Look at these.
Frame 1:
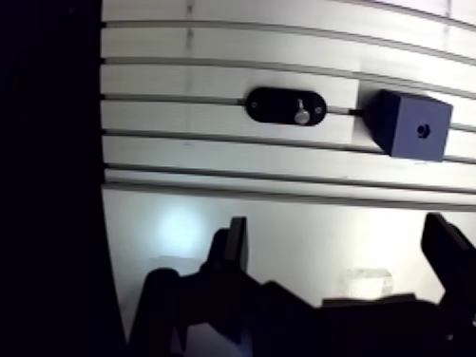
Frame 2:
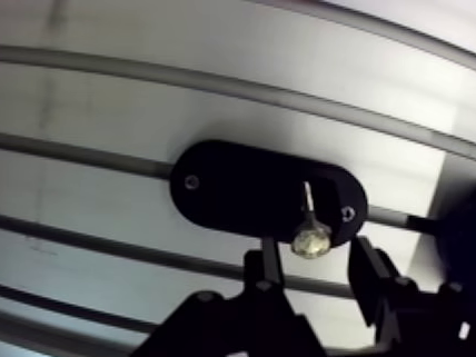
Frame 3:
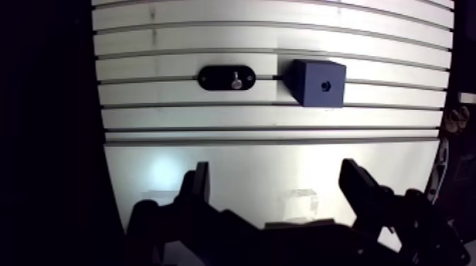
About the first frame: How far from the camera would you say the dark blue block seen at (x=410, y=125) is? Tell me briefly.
0.411 m.
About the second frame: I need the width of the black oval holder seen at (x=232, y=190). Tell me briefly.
Around 0.044 m across.
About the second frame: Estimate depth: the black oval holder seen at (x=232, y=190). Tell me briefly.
Roughly 0.213 m.
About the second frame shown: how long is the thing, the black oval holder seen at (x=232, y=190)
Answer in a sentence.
It's 0.105 m long.
